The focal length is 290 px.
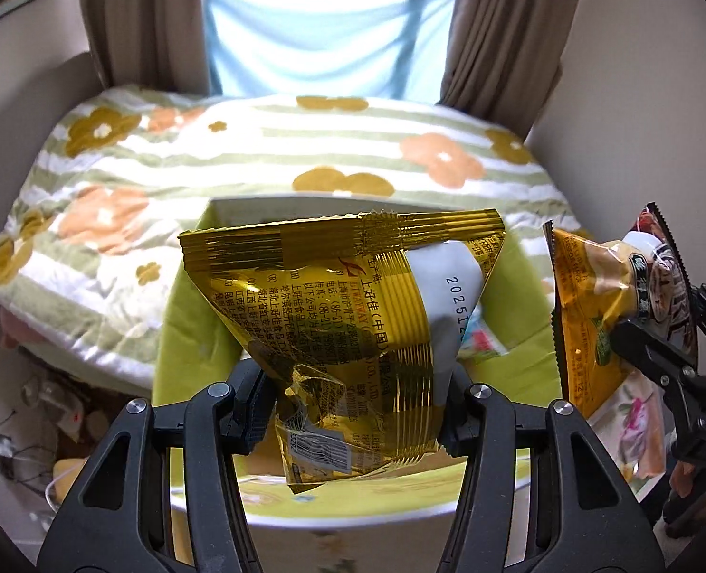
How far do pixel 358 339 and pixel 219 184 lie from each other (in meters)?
0.823

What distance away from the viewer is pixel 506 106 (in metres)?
1.151

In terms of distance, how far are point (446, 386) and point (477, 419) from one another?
0.046 feet

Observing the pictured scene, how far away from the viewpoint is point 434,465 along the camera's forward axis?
263 millimetres

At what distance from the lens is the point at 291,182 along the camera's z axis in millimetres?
773

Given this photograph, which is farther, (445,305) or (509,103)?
(509,103)

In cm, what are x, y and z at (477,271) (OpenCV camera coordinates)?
(3.5, -0.4, 7.8)

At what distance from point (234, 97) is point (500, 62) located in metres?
1.256

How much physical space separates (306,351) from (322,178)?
795mm

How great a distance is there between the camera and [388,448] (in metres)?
0.083

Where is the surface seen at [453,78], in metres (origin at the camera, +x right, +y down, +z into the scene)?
(0.487, -0.984, 1.081)

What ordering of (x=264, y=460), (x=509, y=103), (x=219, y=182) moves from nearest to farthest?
1. (x=264, y=460)
2. (x=219, y=182)
3. (x=509, y=103)

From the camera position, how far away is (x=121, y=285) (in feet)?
1.681

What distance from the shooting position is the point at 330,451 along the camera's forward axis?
87mm

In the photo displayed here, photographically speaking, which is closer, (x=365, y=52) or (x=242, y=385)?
(x=242, y=385)

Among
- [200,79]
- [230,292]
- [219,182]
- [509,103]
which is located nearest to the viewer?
[230,292]

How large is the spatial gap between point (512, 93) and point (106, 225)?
1.768m

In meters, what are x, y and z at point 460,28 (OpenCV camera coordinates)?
(0.493, -1.138, 0.857)

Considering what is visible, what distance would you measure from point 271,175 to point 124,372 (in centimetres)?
65.2

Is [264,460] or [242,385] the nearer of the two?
[242,385]

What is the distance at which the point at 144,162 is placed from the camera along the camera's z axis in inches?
28.11

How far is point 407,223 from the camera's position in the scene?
0.079 m

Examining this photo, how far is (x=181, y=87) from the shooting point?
0.952m
